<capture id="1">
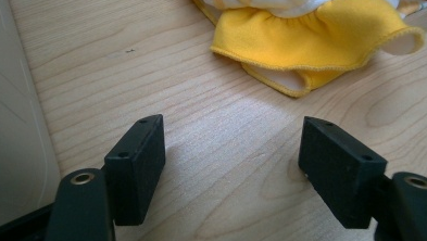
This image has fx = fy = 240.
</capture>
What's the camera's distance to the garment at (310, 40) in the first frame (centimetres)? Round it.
12
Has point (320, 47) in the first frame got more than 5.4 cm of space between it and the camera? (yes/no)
yes
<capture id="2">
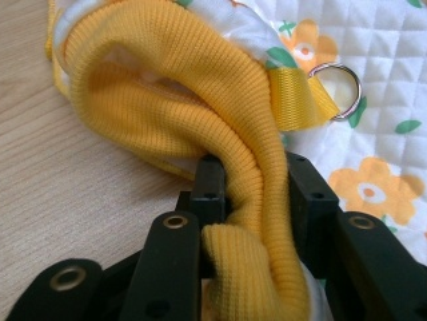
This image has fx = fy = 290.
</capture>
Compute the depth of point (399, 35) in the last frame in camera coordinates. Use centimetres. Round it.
11
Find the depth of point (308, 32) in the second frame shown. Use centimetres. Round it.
13
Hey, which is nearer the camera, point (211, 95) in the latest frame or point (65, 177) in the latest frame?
point (211, 95) in the latest frame
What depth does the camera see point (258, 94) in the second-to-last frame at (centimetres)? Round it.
13
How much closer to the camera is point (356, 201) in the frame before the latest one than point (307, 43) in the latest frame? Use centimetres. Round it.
6
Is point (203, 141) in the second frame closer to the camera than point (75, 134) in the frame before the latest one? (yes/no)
yes
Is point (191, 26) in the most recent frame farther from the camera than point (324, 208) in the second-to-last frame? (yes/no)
no
